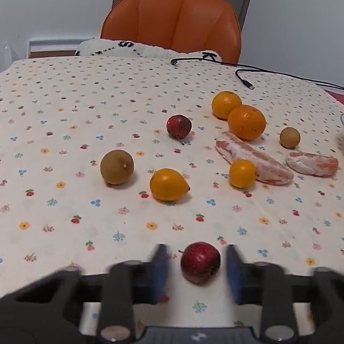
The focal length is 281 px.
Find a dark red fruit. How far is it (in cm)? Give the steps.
Location: (201, 262)
Edge pixels: (188, 280), (211, 244)
Apparent size = √((211 - 188)² + (280 - 244)²) = 43 px
True size ≈ 2.6 cm
Depth = focal length · true size / apparent size = 281 · 2.6 / 43 = 17.0 cm
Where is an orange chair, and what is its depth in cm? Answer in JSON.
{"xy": [173, 24], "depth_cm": 88.6}
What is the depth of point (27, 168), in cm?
20.5
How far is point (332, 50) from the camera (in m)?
1.109
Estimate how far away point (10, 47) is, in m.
1.142
